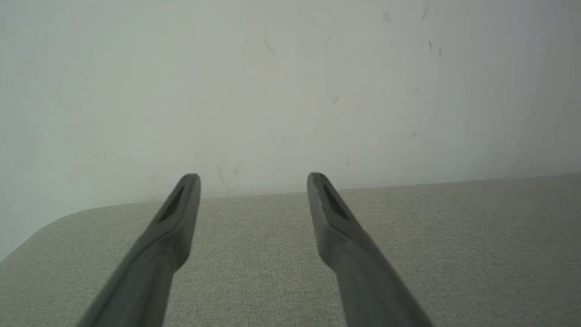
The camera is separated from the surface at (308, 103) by 51.8 centimeters.
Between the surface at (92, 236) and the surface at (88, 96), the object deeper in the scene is the surface at (88, 96).
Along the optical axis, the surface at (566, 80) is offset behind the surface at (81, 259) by 19.7 centimeters.
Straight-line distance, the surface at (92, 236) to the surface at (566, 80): 84.8 centimeters.
